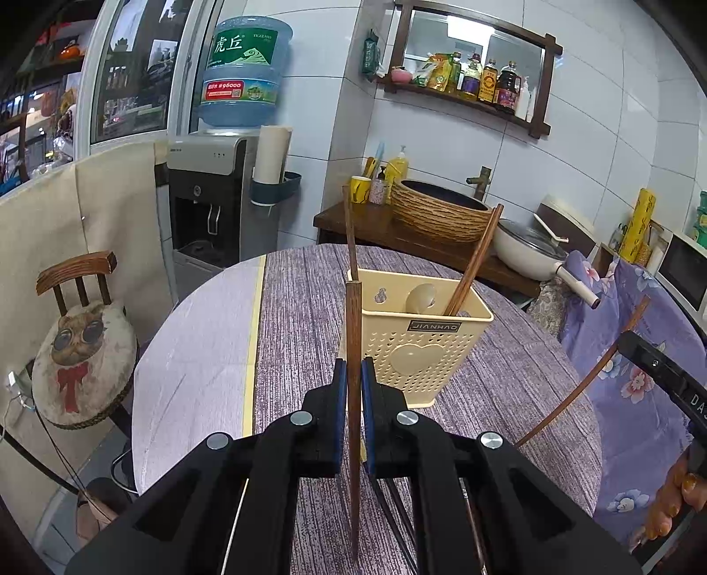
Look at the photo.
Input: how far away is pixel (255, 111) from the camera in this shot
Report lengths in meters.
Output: ~0.626 m
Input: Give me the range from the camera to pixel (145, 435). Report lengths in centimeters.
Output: ~20.2 cm
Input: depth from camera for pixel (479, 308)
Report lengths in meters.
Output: ~0.263 m
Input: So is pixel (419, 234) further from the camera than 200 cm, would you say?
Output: No
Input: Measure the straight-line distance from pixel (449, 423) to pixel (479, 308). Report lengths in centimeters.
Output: ~15.5 cm
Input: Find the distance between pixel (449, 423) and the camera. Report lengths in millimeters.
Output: ~304 mm
